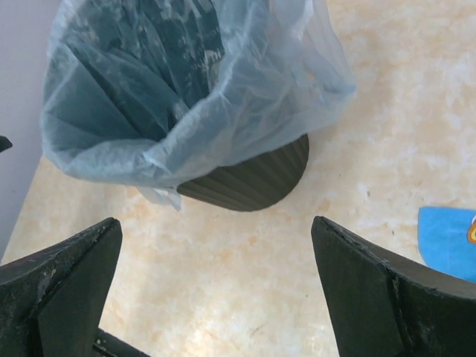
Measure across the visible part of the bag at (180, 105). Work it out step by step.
Physical size: about 29.2 cm
Edge pixels: (42, 105), (345, 105)
Apparent size = 345 - 42 = 303 px
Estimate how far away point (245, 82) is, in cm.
21.8
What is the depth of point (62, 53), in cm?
32.9
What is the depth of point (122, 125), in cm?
38.4
